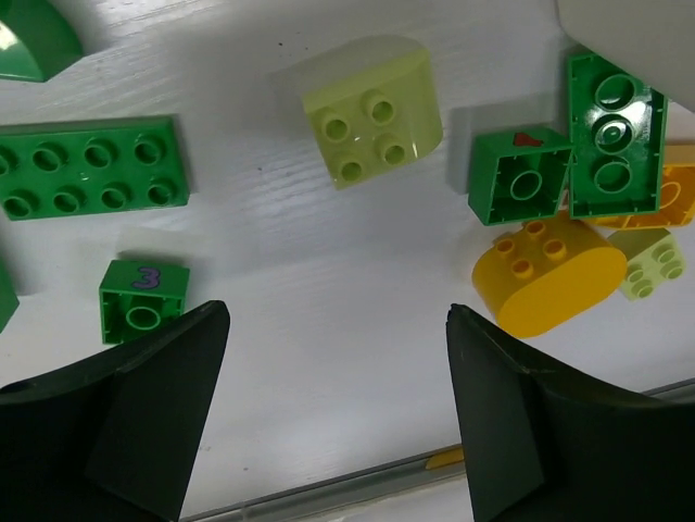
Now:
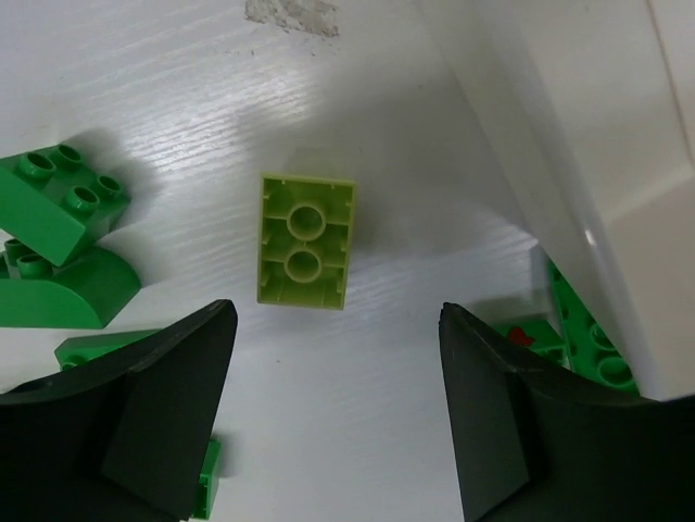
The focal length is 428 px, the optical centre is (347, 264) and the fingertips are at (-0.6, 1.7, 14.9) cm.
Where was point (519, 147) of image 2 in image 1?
out of view
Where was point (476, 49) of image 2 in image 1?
out of view
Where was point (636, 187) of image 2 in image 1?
out of view
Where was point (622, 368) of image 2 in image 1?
[620, 174]
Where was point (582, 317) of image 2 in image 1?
[588, 125]
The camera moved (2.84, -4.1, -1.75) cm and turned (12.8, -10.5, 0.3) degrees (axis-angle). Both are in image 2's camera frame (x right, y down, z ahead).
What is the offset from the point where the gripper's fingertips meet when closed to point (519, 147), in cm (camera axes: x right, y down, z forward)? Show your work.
In image 1: out of view, so can't triangulate
Depth by eye ≈ 15.3 cm
Right of the camera = (x − centre x) × depth / focal length = (519 − 347) × 15.3 / 428 = 6.1 cm
Down from the camera = (y − centre y) × depth / focal length = (147 − 264) × 15.3 / 428 = -4.2 cm
From the fingertips = (right, down, depth) − fingertips = (6.1, -4.2, 15.3) − (-0.6, 1.7, 14.9) = (6.7, -5.9, 0.4) cm
Is that point where the fingertips would close? no
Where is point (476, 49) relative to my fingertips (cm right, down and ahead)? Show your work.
In image 1: out of view, so can't triangulate
Depth by eye ≈ 14.0 cm
Right of the camera = (x − centre x) × depth / focal length = (476 − 347) × 14.0 / 428 = 4.2 cm
Down from the camera = (y − centre y) × depth / focal length = (49 − 264) × 14.0 / 428 = -7.0 cm
From the fingertips = (right, down, depth) − fingertips = (4.2, -7.0, 14.0) − (-0.6, 1.7, 14.9) = (4.8, -8.7, -0.9) cm
Is that point where the fingertips would close? no
